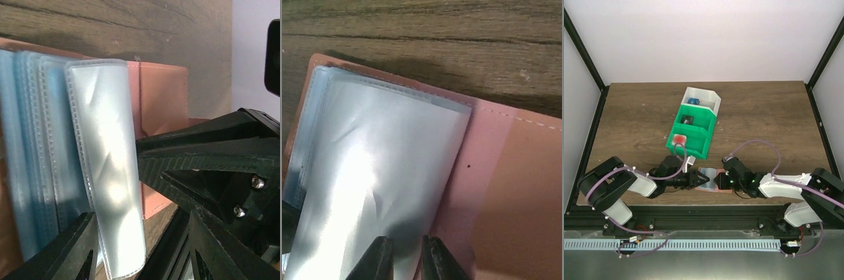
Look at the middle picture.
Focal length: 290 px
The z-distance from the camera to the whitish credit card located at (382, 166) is 3.7 in.
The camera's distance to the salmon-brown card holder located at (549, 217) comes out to 3.5 in.
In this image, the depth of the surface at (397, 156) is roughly 3.7 in.
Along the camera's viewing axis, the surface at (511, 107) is 3.7 in out.
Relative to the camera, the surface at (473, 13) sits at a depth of 4.1 in.
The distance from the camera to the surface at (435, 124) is 3.6 in.
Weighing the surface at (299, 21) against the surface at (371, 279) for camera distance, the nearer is the surface at (371, 279).
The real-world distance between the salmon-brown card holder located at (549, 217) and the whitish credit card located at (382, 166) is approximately 2.1 in.
